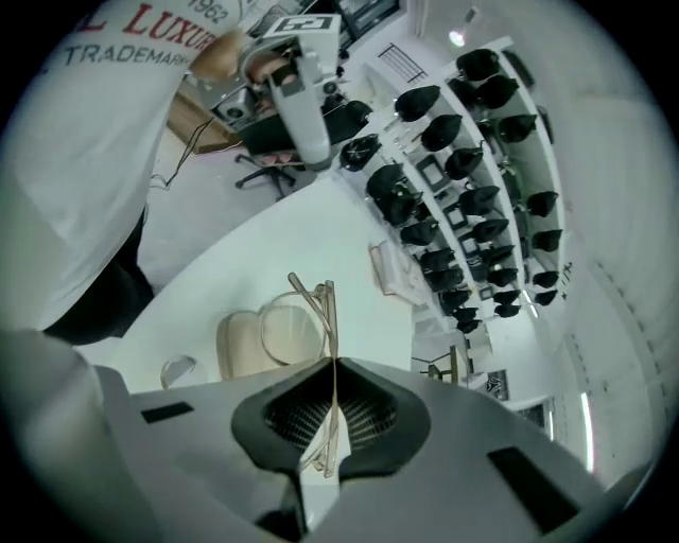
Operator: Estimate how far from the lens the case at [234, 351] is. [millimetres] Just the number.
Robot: 156
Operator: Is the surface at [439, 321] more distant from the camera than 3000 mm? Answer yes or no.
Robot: No.
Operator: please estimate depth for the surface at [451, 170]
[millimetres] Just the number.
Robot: 644
